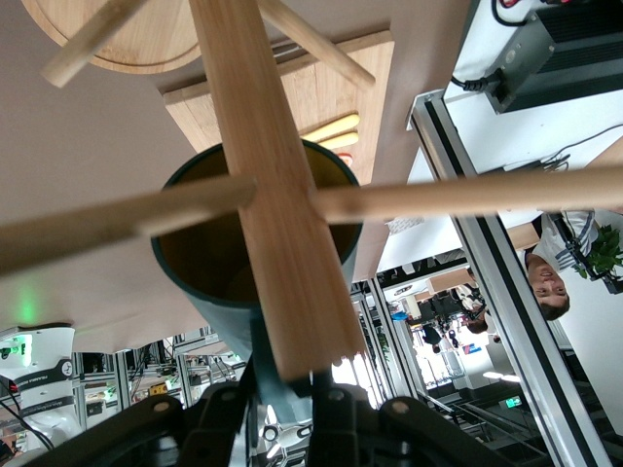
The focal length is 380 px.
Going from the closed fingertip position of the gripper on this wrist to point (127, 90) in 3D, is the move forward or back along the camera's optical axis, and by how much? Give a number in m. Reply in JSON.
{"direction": "forward", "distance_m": 0.193}

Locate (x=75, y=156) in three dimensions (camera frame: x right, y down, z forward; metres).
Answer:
(-0.268, -0.091, 0.419)

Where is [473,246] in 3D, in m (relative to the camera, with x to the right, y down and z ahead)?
(0.192, 0.011, 0.454)

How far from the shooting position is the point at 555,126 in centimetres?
74.8

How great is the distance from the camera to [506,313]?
422 mm

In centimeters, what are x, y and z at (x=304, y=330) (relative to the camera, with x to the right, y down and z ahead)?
(-0.3, 2.4, 9.7)

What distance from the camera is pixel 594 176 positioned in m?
0.08

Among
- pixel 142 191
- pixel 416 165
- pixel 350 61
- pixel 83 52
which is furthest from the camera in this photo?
pixel 416 165

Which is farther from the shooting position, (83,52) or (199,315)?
(199,315)

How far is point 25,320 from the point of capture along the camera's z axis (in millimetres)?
892

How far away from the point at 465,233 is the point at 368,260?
0.87 meters

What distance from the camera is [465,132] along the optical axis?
0.66 meters

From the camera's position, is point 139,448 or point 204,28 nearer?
point 139,448

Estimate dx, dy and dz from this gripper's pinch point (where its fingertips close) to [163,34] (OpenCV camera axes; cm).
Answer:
(-11.3, -22.8, 14.0)

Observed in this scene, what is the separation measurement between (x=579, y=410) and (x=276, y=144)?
446mm

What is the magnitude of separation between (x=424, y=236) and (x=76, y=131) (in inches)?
43.08

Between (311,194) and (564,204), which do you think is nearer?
(564,204)

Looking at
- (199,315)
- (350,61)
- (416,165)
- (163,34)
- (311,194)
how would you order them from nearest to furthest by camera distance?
1. (311,194)
2. (350,61)
3. (163,34)
4. (416,165)
5. (199,315)

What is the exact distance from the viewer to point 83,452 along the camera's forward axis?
0.302 ft

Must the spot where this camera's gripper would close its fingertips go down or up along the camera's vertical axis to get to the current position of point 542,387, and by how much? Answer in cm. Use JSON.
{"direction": "down", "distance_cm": 9.7}

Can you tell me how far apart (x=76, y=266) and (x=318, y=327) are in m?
0.74

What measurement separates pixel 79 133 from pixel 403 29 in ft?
1.16

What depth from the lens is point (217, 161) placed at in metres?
0.16

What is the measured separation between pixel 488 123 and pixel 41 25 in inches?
24.68

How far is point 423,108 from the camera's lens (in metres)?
0.51

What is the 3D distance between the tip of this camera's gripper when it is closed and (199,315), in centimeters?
134.2

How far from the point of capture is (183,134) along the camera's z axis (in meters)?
0.44
